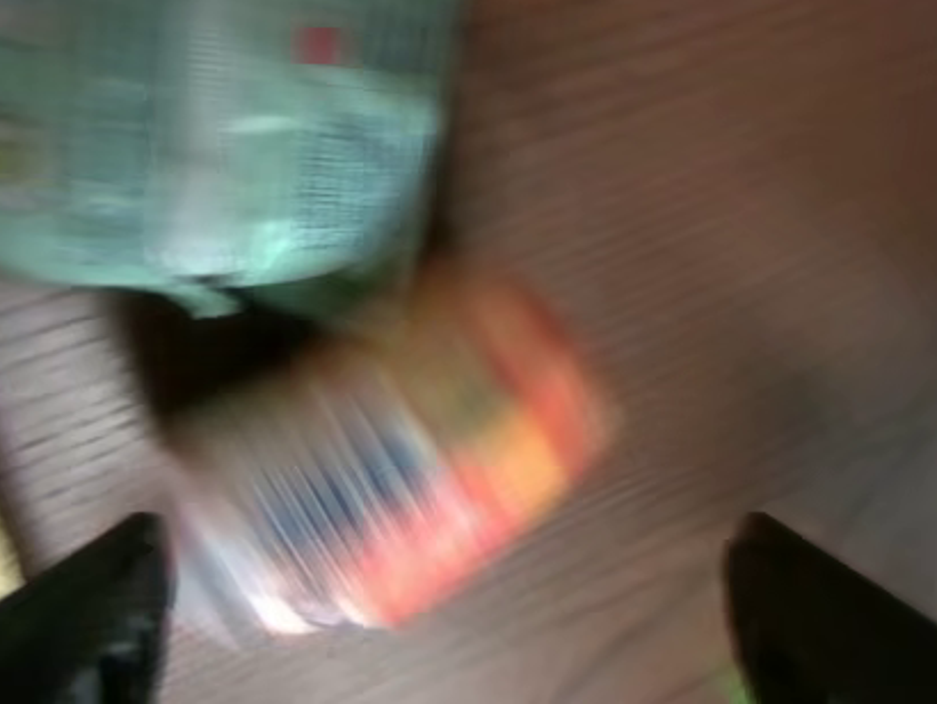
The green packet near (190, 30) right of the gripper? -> Nope
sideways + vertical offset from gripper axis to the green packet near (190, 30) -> Left by 2.8 cm; up by 6.2 cm
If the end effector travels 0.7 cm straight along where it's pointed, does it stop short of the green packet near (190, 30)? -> Yep
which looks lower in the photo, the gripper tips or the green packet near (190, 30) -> The gripper tips
